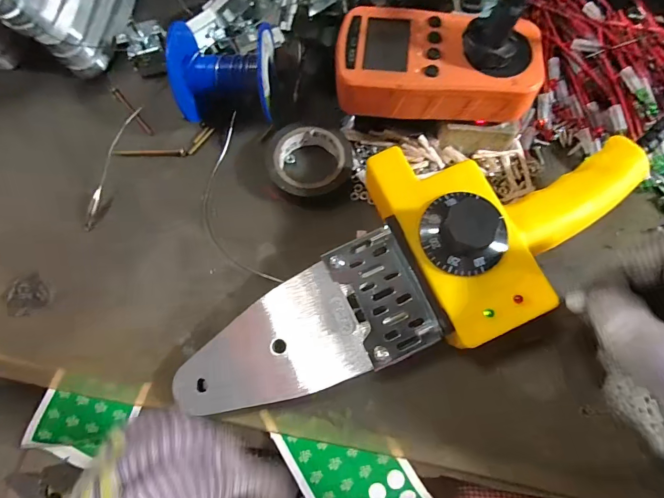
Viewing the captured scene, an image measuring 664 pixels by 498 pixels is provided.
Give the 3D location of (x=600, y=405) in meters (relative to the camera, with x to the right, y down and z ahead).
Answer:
(0.163, 0.095, 0.224)

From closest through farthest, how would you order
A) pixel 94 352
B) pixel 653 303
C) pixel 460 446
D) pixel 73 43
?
pixel 653 303, pixel 460 446, pixel 94 352, pixel 73 43

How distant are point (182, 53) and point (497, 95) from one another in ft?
0.703

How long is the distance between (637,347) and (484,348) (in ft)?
0.296

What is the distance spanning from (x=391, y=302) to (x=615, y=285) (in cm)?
11.1

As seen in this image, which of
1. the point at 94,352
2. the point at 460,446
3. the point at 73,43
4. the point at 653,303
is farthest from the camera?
the point at 73,43

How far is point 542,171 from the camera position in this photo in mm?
276

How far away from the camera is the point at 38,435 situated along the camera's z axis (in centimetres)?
23.5

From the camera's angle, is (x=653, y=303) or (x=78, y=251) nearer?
(x=653, y=303)

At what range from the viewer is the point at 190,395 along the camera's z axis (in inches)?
8.89

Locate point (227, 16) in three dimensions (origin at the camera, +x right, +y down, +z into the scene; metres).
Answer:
(-0.085, -0.190, 0.309)

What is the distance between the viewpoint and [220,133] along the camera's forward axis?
0.298 m

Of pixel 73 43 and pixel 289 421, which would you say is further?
pixel 73 43

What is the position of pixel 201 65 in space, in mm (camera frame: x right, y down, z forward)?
(-92, -130, 268)

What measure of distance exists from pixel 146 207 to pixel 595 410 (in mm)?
329

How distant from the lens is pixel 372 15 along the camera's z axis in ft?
0.813

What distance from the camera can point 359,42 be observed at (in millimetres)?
241

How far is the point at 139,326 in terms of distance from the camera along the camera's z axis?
0.821 feet

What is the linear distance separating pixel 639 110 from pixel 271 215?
0.276m

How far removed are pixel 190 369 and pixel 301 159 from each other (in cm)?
16.8

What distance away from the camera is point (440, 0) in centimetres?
29.2

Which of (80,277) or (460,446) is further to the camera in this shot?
(80,277)

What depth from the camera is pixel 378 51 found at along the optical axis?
9.39 inches
